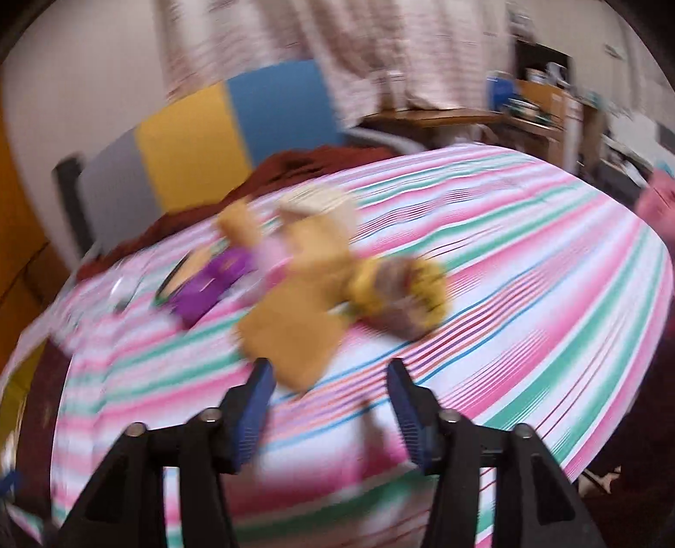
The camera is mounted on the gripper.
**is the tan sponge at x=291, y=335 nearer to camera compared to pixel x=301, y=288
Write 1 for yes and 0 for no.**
1

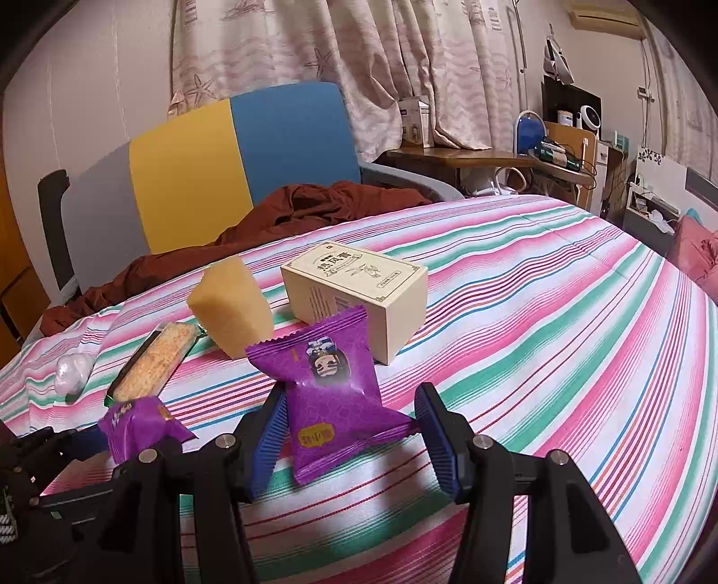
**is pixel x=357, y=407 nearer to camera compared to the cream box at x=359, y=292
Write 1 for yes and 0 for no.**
1

